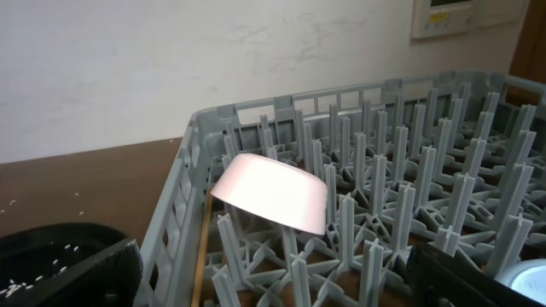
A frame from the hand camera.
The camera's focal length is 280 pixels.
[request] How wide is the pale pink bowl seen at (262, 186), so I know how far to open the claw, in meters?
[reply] about 0.051 m
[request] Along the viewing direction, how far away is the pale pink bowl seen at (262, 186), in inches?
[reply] about 9.3 in
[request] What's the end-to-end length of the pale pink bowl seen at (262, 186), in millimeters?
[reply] about 100 mm
